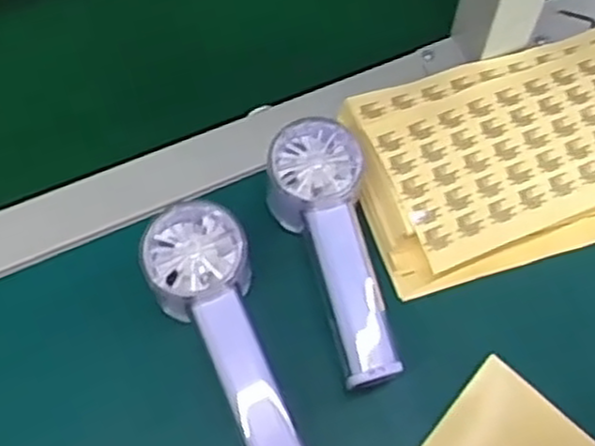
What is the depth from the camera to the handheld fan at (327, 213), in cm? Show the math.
Edge pixels: (303, 118), (355, 390)
Physical size across the line of sight ≈ 16.0 cm
Size in pixels = √((355 − 303)² + (390 − 118)²) = 277 px
Focal length ≈ 730 px
Distance = focal length × physical size ÷ size in pixels = 730 × 16.0 ÷ 277 = 42.2 cm
